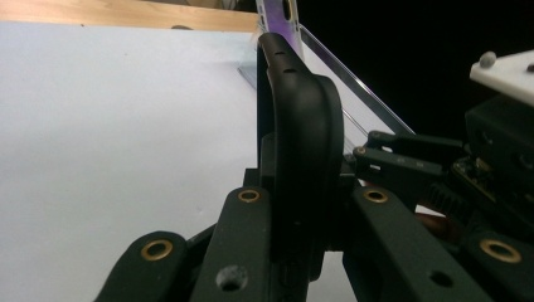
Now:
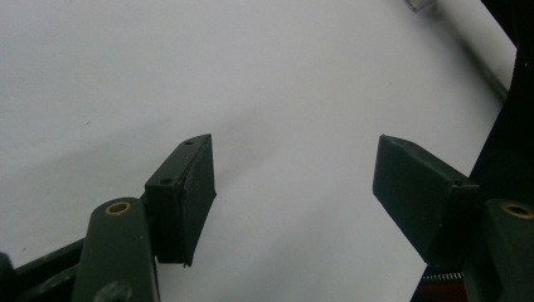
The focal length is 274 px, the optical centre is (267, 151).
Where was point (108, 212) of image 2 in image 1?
on the gripper
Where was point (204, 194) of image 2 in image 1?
on the gripper
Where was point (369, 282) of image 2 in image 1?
out of view
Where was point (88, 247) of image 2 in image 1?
on the gripper
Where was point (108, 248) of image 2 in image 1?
on the gripper
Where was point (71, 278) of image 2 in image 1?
on the gripper
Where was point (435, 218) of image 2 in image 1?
on the gripper
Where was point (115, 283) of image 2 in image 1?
on the gripper
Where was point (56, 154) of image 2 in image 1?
out of view
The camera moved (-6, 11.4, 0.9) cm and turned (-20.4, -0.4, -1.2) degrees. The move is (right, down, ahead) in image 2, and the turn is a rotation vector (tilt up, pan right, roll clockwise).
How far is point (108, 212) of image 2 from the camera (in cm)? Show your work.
Match in image 1: it moves with the camera, so can't triangulate
Estimated depth ≈ 6.7 cm
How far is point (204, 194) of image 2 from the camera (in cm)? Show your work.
Match in image 1: it moves with the camera, so can't triangulate
Estimated depth ≈ 9.1 cm
